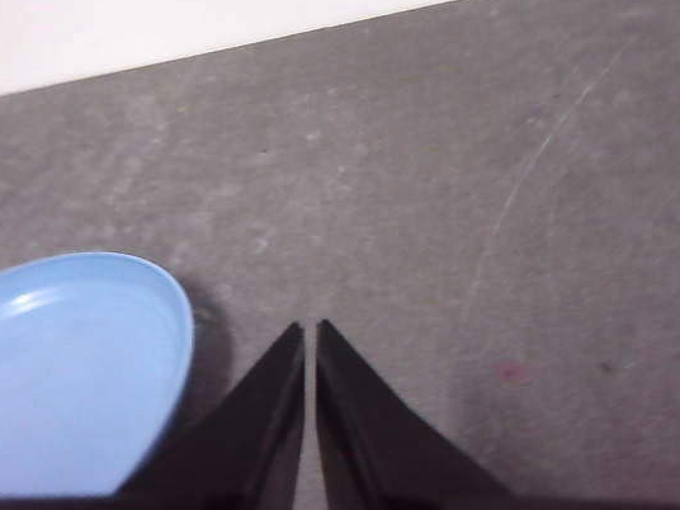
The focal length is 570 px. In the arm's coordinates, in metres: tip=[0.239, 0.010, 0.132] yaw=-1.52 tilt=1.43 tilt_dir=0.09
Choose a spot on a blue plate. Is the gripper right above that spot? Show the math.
Blue plate: at (41, 377)
Going straight down, the gripper lands: below the image
Error right in the image ≈ -0.175 m
Error up in the image ≈ 0.126 m
Image right, in the arm's axes = (cos(yaw), sin(yaw)) = (cos(-1.52), sin(-1.52)) = (0.051, -0.999)
Image up, in the arm's axes = (-sin(yaw), cos(yaw)) = (0.999, 0.051)
Move = error right × image right + error up × image up = -0.175 × (0.051, -0.999) + 0.126 × (0.999, 0.051) = (0.117, 0.181) m
Target = tip + move = (0.239, 0.010) + (0.117, 0.181) = (0.356, 0.191) m
Distance to move = √(0.117² + 0.181²) = 0.216 m
Lined up (within 0.02 m)? 0.216 ≥ 0.02, so no
